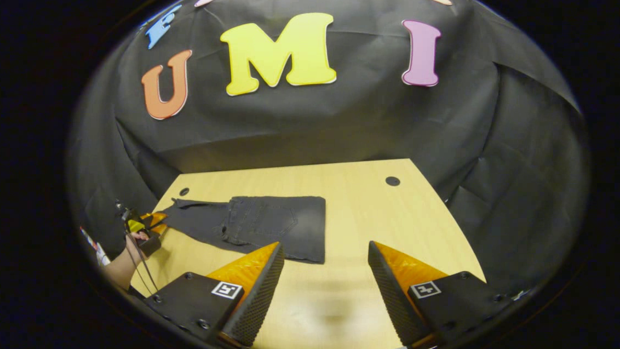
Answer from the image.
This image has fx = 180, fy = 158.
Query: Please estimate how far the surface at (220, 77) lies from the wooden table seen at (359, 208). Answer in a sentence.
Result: The actual distance between the surface at (220, 77) and the wooden table seen at (359, 208) is close to 64.0 cm.
